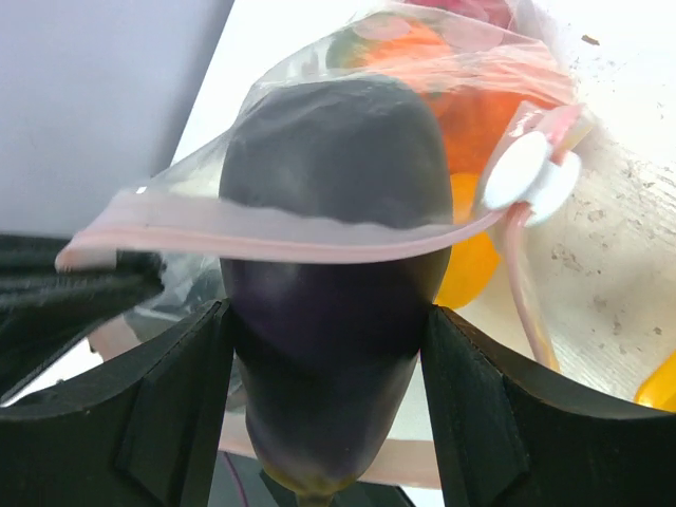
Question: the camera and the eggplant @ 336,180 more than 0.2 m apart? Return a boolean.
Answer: False

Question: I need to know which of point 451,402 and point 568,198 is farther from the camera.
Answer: point 568,198

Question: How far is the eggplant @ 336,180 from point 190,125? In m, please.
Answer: 0.528

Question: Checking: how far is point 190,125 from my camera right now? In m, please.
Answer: 0.588

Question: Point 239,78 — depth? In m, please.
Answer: 0.526

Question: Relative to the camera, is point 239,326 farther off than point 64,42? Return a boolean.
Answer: False

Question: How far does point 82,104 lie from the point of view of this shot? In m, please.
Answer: 0.528

